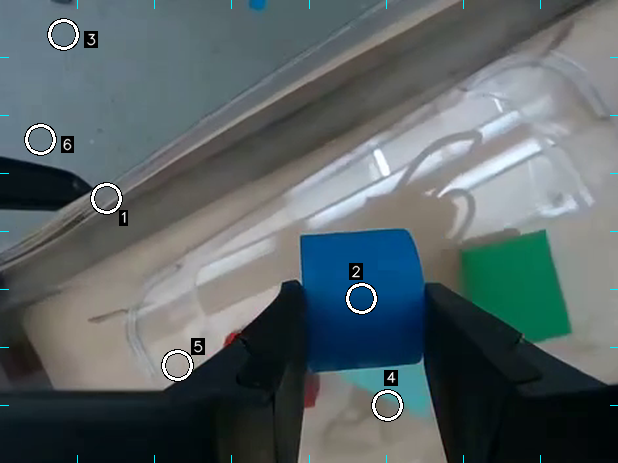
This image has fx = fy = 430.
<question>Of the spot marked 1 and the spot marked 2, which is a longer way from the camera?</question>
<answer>The spot marked 1</answer>
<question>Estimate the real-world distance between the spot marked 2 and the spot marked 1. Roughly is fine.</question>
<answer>5 in</answer>
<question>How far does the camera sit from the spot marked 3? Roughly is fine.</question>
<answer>45 in</answer>
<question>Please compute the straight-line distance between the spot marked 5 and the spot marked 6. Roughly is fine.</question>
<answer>48 in</answer>
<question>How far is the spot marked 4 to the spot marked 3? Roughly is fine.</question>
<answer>52 in</answer>
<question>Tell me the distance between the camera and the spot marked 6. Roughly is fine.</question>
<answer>46 in</answer>
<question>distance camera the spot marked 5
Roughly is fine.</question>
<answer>8 in</answer>
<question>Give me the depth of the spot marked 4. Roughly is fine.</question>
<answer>7 in</answer>
